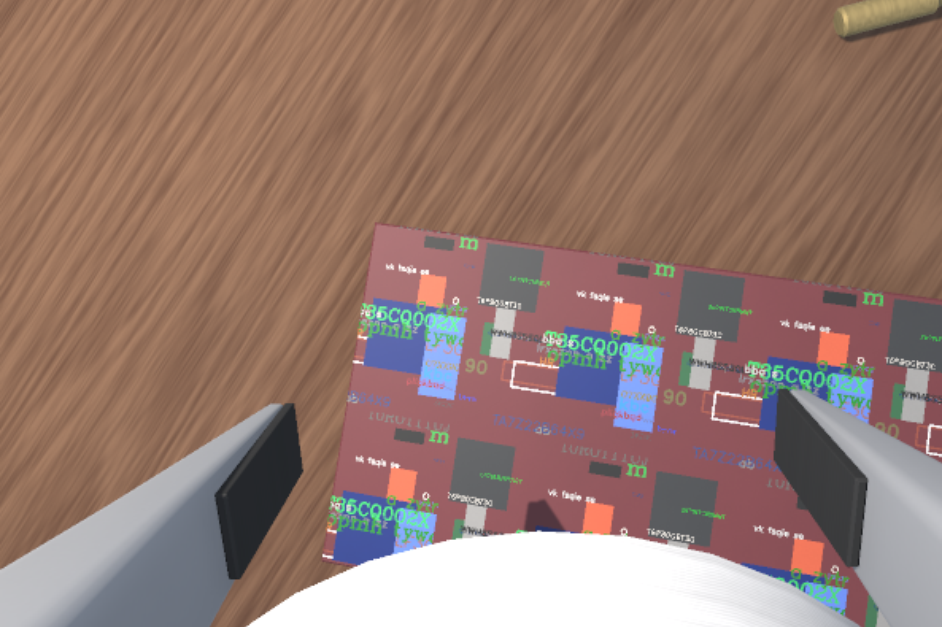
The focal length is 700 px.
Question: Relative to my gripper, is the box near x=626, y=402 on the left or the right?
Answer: Pretty sure it's right.

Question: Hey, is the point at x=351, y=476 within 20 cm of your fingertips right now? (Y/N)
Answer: Y

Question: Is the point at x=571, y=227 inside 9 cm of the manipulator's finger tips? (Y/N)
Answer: N

